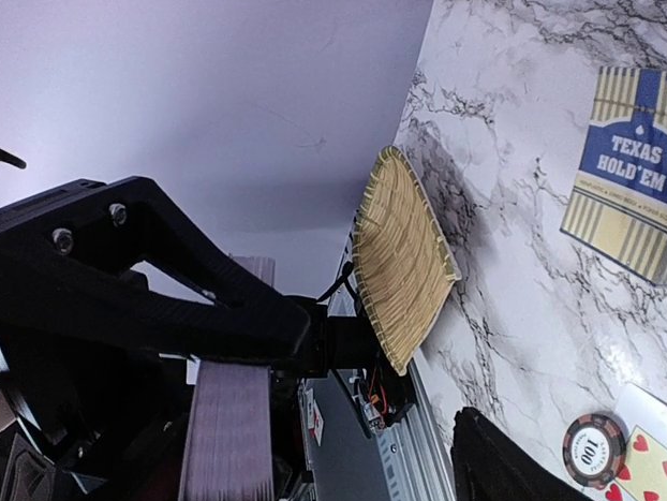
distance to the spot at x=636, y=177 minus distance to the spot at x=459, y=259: -172 mm
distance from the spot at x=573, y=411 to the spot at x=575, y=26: 228 mm
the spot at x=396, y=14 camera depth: 392 mm
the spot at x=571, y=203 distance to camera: 161 mm
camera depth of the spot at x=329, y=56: 420 mm
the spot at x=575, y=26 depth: 166 mm
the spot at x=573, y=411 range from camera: 161 mm
